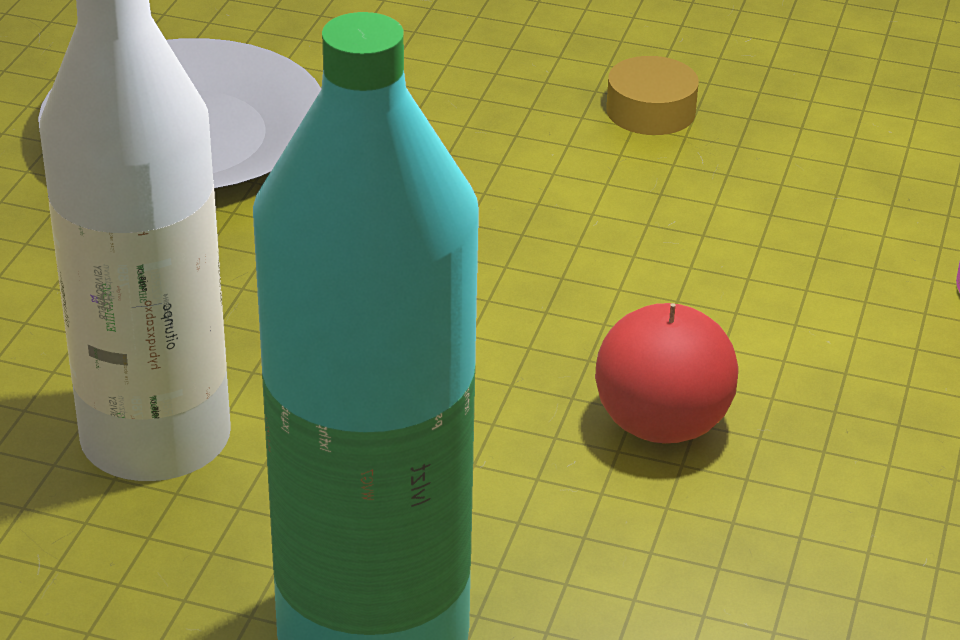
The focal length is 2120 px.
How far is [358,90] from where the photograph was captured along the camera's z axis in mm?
776

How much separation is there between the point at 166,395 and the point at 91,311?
2.28 inches

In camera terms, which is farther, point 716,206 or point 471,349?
point 716,206

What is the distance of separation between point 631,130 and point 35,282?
1.234ft

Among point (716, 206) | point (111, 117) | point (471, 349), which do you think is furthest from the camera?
point (716, 206)

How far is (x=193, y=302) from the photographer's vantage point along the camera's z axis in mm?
991

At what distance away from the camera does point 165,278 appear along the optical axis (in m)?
0.972

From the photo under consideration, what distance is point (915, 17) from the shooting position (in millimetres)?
1421

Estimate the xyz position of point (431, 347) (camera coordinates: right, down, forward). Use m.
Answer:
(-0.019, 0.011, 0.824)

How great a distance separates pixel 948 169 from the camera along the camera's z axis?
127.6 centimetres

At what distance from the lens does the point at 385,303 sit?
801 mm

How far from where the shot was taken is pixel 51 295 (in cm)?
116.0

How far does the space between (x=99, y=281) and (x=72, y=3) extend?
495 mm

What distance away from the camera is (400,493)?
0.862 metres

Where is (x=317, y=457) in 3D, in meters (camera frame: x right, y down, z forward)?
(-0.065, 0.055, 0.853)

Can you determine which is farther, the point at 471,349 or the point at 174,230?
the point at 174,230

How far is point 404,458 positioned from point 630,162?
0.466 m
